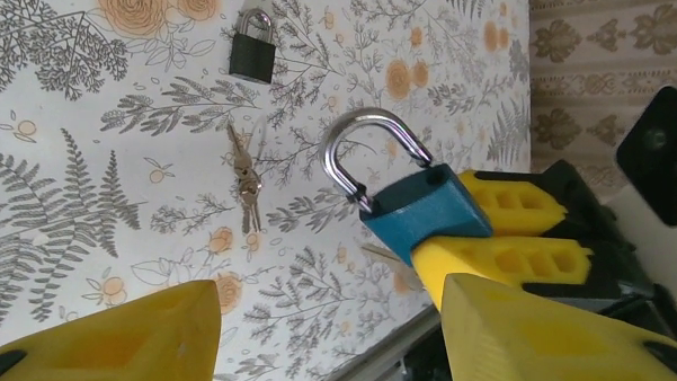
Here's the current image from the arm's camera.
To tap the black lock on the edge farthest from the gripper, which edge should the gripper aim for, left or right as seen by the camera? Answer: left
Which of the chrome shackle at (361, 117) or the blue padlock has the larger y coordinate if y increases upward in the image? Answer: the chrome shackle
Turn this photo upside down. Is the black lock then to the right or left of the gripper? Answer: right
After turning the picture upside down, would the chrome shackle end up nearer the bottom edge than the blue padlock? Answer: yes
